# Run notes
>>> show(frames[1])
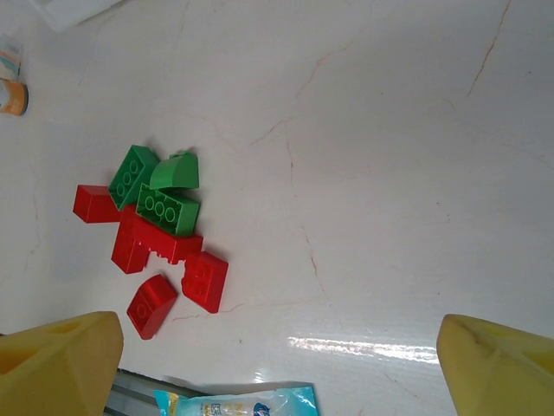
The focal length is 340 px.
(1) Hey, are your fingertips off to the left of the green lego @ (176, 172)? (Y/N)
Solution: N
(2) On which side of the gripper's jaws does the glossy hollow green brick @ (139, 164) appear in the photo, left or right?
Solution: left
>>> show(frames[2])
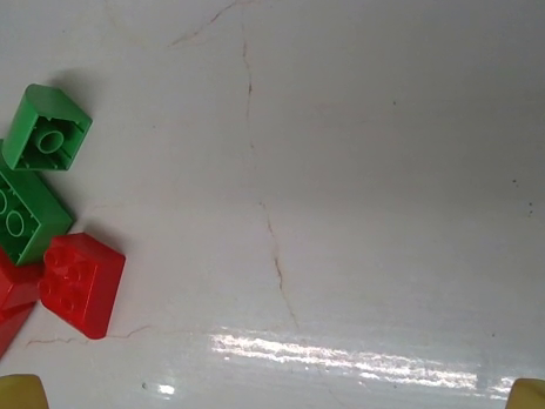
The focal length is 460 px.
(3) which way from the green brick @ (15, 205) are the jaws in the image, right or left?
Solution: right
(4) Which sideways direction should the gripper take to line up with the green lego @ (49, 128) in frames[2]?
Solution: left
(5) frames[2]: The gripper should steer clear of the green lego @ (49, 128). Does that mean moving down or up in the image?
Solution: down
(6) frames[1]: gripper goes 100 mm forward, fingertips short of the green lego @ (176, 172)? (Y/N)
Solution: Y
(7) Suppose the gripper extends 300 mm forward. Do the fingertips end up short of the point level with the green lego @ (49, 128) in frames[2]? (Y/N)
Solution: N
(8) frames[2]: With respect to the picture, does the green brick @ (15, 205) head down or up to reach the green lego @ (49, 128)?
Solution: up
